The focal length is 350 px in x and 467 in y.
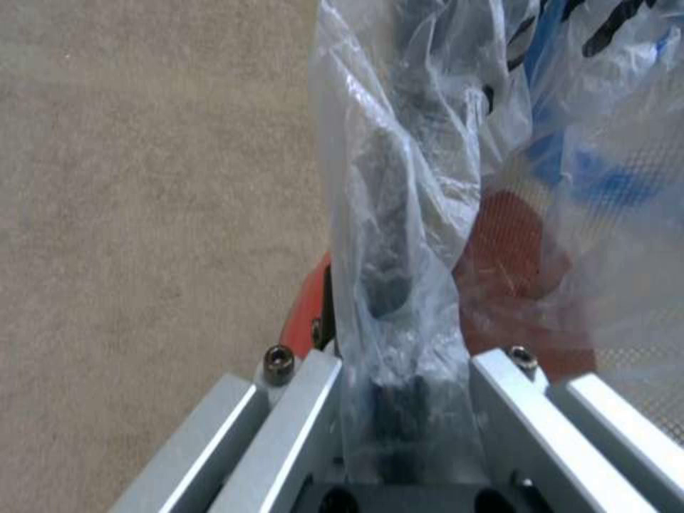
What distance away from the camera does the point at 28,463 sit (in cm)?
32.7

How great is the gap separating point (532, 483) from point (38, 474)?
0.432 metres

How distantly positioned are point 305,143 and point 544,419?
1.740 ft

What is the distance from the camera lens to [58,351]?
360 mm

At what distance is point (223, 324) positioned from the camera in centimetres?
42.5

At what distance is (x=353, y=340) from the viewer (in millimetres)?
91

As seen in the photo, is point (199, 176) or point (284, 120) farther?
point (284, 120)

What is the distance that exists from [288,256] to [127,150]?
233 mm

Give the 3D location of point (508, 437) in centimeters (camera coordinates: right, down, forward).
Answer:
(3.6, 3.0, 7.6)

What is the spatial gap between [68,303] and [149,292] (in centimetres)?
7.9

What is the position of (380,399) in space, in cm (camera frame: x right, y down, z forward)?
(1.0, 2.8, 9.1)

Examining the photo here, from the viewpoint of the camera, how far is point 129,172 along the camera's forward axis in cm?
44.5

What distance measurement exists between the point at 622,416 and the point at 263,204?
46.8cm

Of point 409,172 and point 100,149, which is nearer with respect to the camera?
point 409,172

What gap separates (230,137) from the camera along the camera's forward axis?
51.6cm

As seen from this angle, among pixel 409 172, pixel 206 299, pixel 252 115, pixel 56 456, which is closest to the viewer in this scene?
pixel 409 172

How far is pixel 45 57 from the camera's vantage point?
1.503 ft

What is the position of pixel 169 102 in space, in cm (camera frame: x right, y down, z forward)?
(-24.7, -16.6, 49.9)

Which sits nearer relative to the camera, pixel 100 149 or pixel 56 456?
pixel 56 456

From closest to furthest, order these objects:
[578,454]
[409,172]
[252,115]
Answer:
[578,454] < [409,172] < [252,115]

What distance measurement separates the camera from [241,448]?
77 millimetres

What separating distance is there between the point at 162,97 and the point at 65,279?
227 mm

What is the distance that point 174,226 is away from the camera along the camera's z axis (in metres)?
0.444
